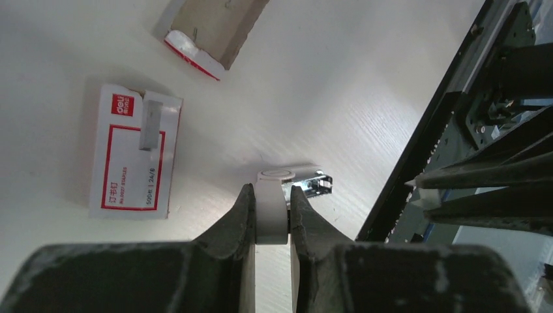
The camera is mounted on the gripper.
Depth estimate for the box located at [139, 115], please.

14.1 cm

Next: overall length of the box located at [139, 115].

6.5 cm

